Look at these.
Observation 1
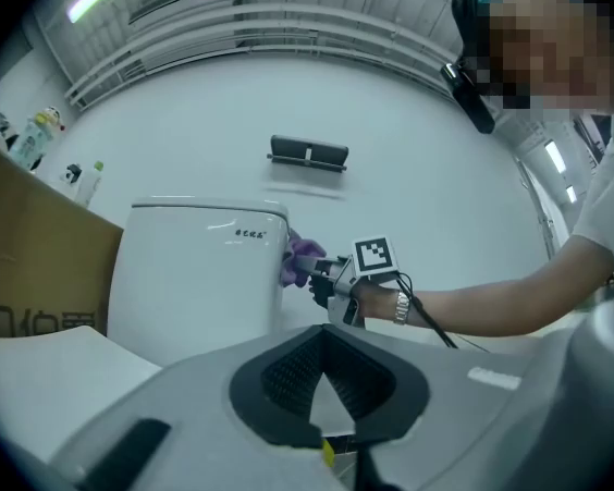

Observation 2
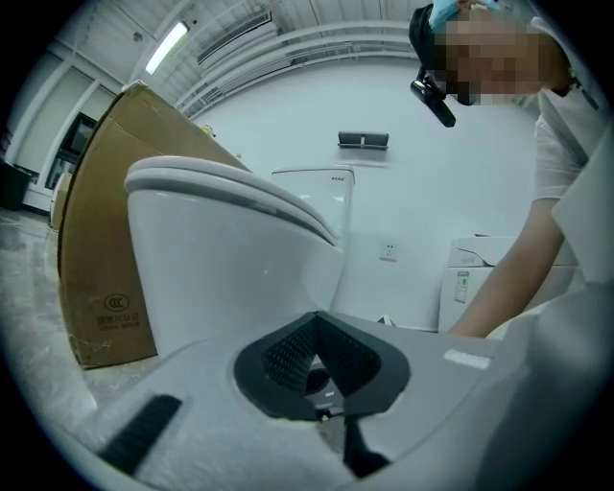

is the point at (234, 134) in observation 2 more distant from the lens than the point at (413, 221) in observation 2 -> yes
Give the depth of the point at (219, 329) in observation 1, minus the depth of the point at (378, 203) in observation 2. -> -488 mm
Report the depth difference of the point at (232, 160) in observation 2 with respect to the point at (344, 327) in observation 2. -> 348 mm
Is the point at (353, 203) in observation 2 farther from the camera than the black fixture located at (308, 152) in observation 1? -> yes
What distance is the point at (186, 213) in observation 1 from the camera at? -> 261 mm
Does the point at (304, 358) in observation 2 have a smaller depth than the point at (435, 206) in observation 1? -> yes
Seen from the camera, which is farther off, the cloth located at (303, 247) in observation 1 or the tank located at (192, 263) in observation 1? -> the cloth
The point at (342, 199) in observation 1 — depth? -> 595 mm
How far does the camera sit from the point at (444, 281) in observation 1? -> 537 mm
